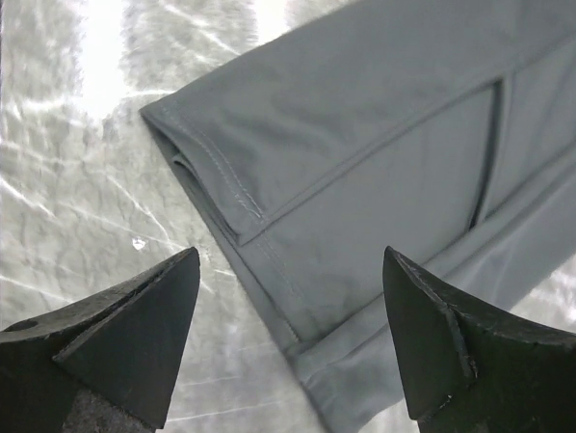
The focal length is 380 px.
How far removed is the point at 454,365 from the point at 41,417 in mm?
78

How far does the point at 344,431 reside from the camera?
277mm

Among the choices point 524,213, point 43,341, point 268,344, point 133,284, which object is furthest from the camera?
point 524,213

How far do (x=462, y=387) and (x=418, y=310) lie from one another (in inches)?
1.18

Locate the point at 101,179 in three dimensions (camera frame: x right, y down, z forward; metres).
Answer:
(-0.109, -0.021, 0.224)

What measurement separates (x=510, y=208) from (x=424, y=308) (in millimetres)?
247

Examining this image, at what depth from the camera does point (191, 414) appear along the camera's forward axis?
0.25 metres

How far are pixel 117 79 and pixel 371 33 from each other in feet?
0.54

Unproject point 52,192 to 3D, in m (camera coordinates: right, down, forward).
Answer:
(-0.134, -0.014, 0.218)

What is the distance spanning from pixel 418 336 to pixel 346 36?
8.43 inches

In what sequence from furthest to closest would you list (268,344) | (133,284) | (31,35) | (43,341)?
(268,344) → (31,35) → (133,284) → (43,341)

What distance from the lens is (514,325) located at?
7.5cm

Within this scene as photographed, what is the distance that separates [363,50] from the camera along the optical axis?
25.5 centimetres

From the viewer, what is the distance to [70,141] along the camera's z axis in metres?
0.22

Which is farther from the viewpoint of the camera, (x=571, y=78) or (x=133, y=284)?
(x=571, y=78)

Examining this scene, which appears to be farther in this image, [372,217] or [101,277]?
[372,217]

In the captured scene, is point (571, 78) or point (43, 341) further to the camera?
point (571, 78)

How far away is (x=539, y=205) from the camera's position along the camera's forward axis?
301 mm

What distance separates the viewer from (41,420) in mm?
67

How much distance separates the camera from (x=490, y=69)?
0.919 feet

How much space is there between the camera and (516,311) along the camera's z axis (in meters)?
0.31

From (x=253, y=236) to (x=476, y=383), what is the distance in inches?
7.44

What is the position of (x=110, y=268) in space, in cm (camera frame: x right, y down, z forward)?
(-10.6, 3.1, 22.9)
